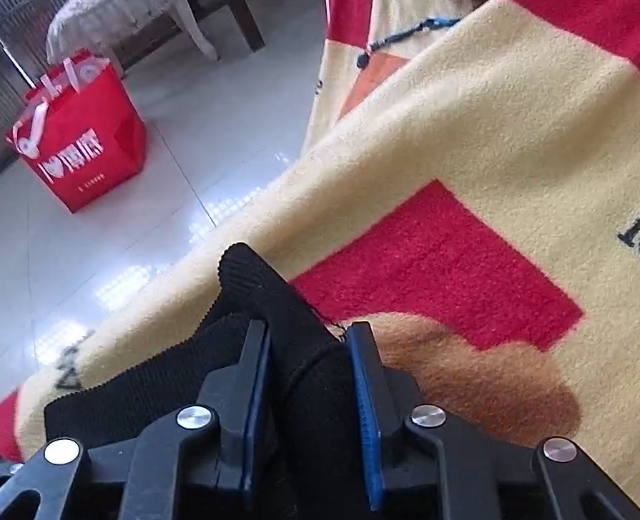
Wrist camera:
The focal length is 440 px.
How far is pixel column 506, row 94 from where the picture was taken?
The depth is 17.3cm.
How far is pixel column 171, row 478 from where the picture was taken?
The depth is 6.4cm.
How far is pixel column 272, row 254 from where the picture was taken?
The depth is 18.6cm.
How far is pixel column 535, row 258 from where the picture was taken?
The depth is 15.0cm.
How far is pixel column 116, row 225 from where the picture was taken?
The depth is 113.9cm.
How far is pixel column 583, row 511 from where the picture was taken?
The depth is 5.8cm.
